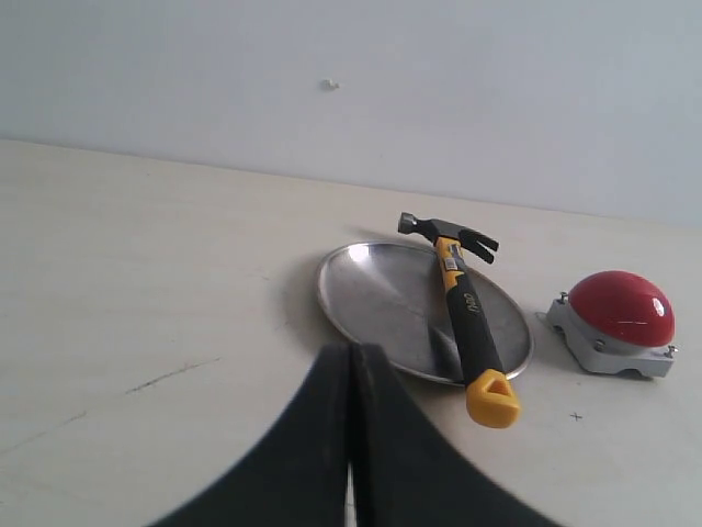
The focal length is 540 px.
The distance from the camera to the surface at (184,32) exceeds that to the surface at (608,343) by 0.104 m.
The distance from the camera to the surface at (343,155) exceeds that to the surface at (524,485) by 0.348 m.
The distance from the camera to the surface at (524,60) exceeds that to the surface at (660,390) by 0.196 m.
The surface at (632,183) sits 0.831 m from the camera.
